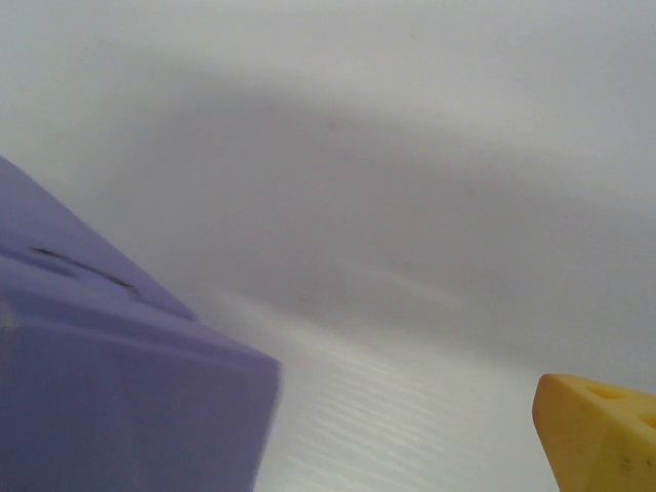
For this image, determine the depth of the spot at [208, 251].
around 25.5 centimeters
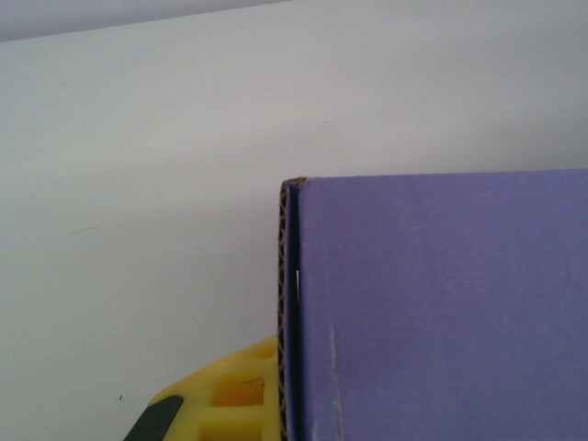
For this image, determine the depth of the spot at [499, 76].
around 36.5 centimeters
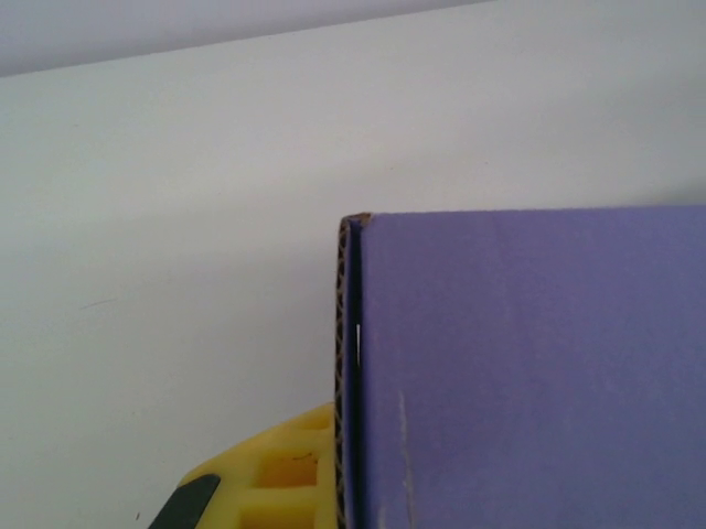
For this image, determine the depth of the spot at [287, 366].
around 22.4 centimeters
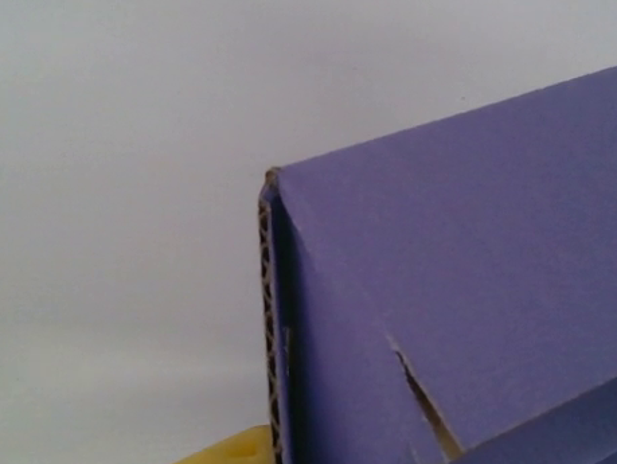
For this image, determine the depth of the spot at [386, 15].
around 34.1 centimeters
